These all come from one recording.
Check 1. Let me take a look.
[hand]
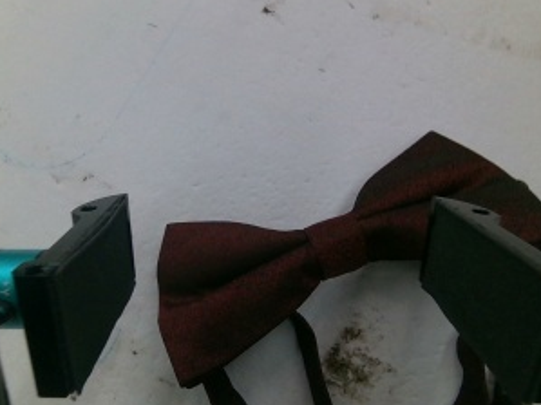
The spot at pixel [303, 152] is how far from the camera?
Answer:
Approx. 162 mm
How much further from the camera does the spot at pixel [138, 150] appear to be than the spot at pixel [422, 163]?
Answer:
Approx. 28 mm
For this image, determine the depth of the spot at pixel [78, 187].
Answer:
Approx. 165 mm
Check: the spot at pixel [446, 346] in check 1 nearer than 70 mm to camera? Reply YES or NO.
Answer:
NO
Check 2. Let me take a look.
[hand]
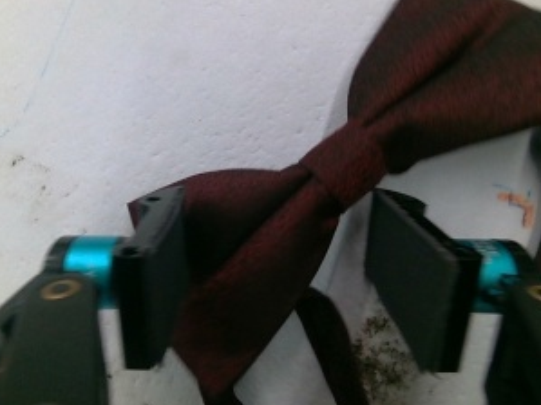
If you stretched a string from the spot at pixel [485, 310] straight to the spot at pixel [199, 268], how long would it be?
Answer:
Approx. 60 mm
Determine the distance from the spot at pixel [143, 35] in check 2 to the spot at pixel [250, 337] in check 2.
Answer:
Approx. 102 mm
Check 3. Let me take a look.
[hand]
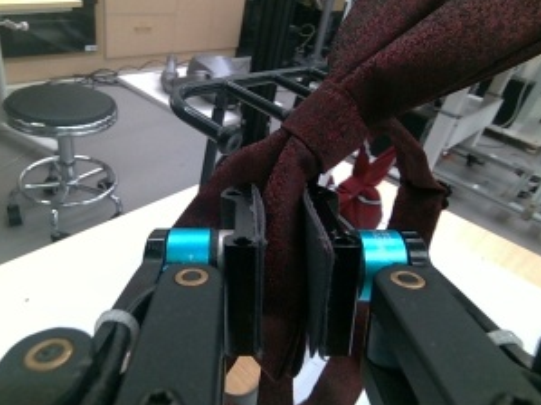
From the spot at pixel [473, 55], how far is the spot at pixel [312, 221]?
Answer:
Approx. 52 mm
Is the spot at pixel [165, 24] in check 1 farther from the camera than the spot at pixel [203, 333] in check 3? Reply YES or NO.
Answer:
YES
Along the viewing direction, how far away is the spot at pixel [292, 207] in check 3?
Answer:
Approx. 98 mm
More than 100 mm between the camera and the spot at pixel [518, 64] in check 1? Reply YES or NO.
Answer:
YES
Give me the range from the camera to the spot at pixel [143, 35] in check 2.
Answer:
Approx. 129 mm
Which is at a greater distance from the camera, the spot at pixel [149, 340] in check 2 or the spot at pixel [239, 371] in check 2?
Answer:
The spot at pixel [239, 371] in check 2
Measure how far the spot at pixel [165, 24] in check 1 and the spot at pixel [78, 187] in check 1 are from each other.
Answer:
Approx. 92 mm
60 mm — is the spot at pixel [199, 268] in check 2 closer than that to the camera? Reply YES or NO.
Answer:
NO
